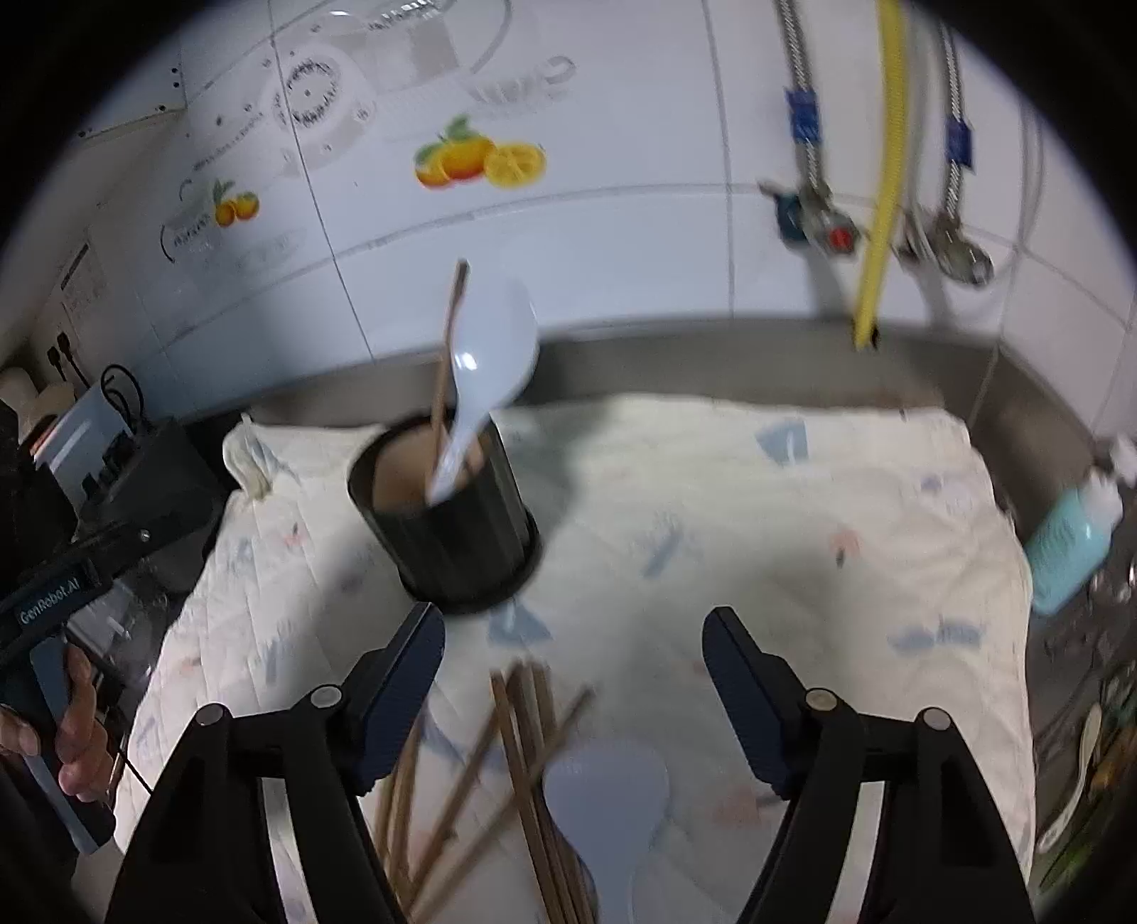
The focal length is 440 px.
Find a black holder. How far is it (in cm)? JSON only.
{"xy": [463, 553], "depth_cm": 25.8}
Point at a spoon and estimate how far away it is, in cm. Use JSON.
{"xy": [605, 794], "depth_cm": 19.8}
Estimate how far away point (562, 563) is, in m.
0.32
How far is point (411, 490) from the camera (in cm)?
29.6
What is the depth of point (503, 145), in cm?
23.9
